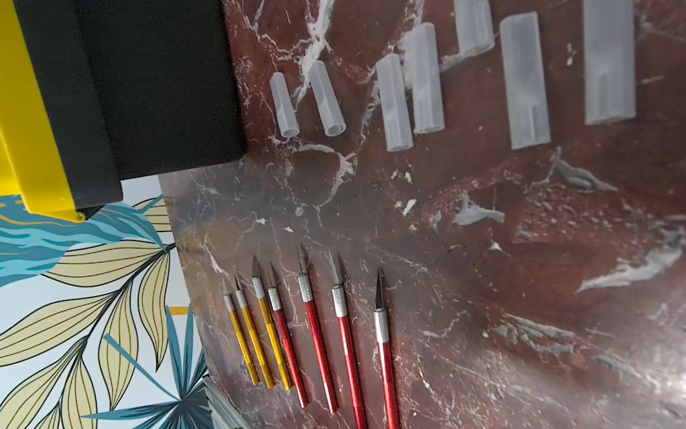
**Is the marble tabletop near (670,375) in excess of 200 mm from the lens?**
No.

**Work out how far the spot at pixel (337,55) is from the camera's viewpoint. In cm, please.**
21.4 cm.

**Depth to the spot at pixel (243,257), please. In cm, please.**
41.2 cm.

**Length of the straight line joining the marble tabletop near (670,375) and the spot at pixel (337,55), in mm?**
202 mm.

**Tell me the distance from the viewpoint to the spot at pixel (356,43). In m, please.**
0.200 m.

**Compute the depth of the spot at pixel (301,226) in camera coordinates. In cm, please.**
28.8 cm.

